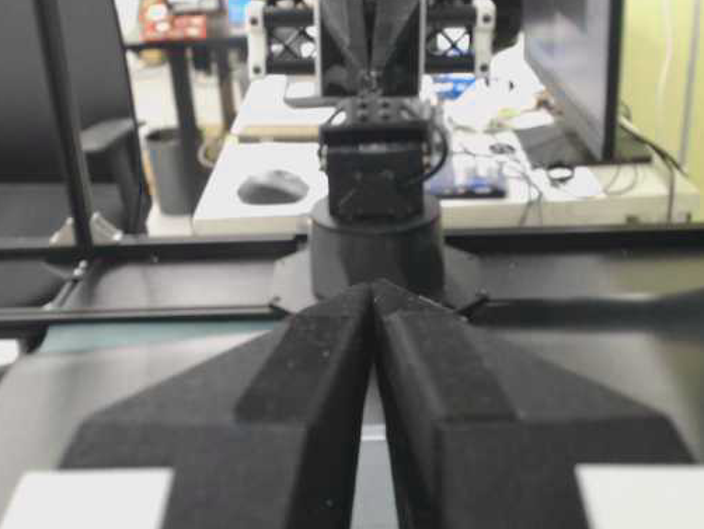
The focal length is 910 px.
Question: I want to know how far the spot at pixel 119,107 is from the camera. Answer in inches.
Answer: Close to 65.1 in.

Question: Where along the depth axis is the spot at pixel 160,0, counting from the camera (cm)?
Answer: It's about 230.0 cm away.

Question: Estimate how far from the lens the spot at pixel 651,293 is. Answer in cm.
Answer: I'd estimate 82.2 cm.

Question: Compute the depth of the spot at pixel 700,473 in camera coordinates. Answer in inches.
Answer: Its depth is about 3.0 in.

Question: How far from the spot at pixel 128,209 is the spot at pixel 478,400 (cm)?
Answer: Roughly 151.6 cm.

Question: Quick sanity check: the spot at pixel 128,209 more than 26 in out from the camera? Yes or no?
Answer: Yes.

